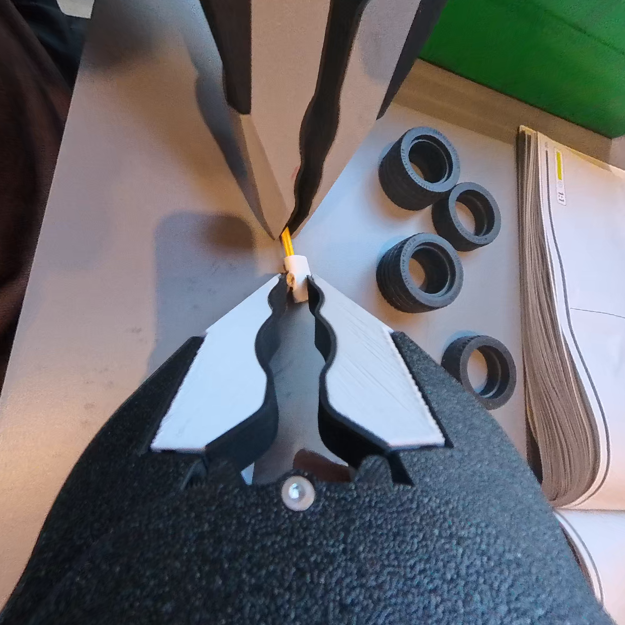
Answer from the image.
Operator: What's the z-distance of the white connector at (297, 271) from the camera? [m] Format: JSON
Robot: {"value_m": 0.149}
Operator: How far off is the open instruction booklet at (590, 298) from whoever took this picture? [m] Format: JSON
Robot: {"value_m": 0.195}
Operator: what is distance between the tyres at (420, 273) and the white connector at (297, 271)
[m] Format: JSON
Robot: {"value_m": 0.083}
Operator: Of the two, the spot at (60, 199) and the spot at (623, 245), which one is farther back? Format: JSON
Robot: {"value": "spot at (623, 245)"}
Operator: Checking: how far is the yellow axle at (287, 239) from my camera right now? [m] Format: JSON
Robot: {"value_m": 0.150}
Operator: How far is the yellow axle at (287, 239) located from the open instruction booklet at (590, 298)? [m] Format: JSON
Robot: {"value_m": 0.200}
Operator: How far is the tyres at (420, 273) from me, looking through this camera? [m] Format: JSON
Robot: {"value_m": 0.184}
